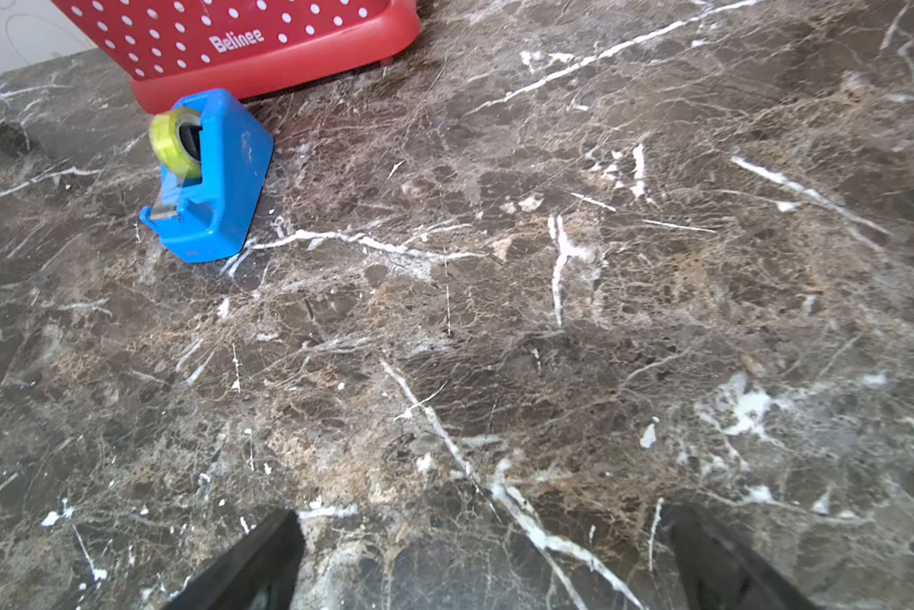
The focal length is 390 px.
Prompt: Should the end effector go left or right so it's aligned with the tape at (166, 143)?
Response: The lateral correction needed for the tape at (166, 143) is to the left.

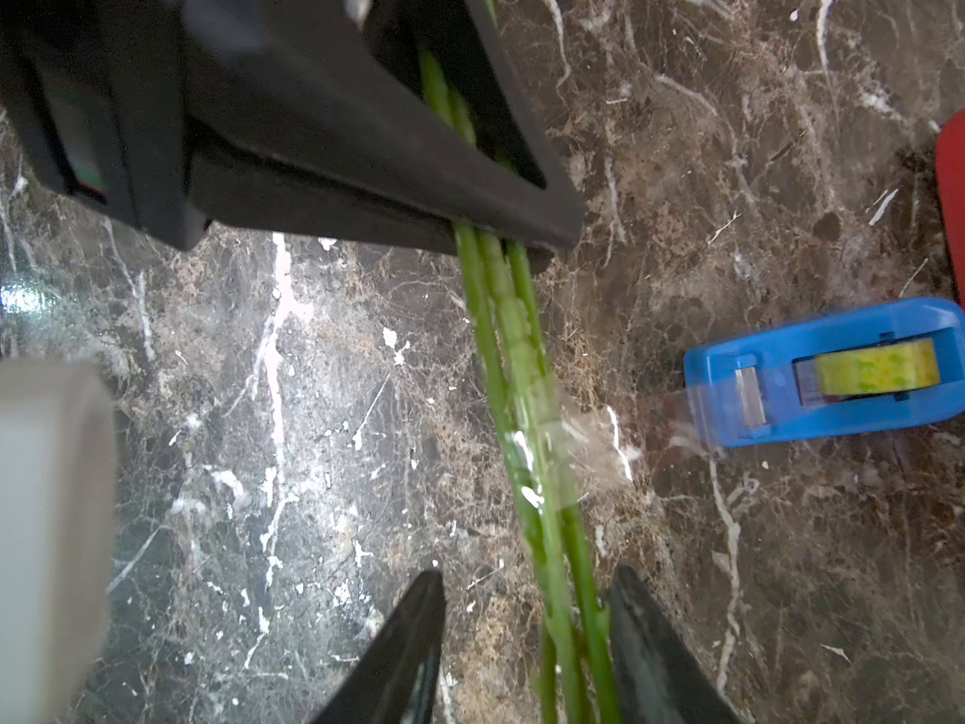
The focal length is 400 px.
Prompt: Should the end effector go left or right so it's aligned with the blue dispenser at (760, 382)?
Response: The lateral correction needed for the blue dispenser at (760, 382) is to the right.

